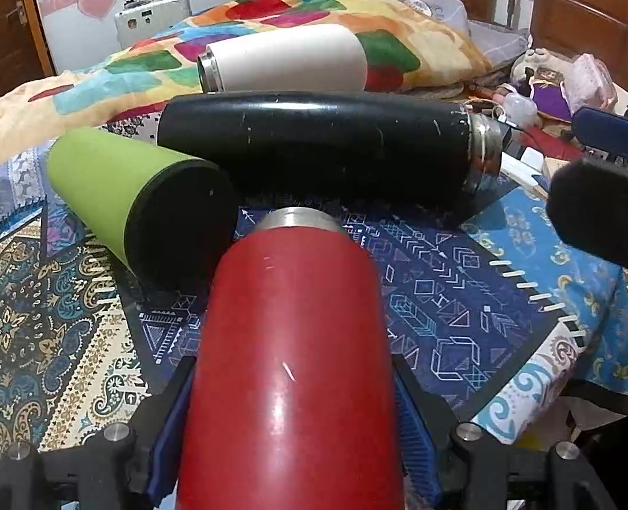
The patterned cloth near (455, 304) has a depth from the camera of 15.9 cm.
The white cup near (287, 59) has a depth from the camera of 25.0 cm.
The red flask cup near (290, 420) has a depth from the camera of 7.1 cm.
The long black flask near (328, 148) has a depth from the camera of 18.7 cm.
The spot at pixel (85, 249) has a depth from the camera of 20.2 cm.
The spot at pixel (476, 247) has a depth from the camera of 18.7 cm.
